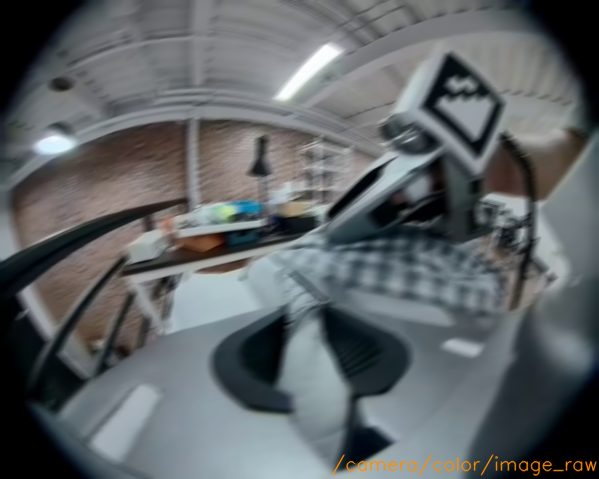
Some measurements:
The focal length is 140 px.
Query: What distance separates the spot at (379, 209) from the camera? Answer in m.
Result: 0.11 m.
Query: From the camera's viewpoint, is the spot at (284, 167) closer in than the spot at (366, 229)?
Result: No.
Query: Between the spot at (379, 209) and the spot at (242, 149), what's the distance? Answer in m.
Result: 2.98 m.
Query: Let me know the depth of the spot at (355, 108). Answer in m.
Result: 2.53 m.
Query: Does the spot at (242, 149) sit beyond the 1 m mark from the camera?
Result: Yes.
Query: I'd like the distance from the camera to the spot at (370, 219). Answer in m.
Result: 0.12 m.
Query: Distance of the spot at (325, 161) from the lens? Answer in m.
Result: 3.32 m.
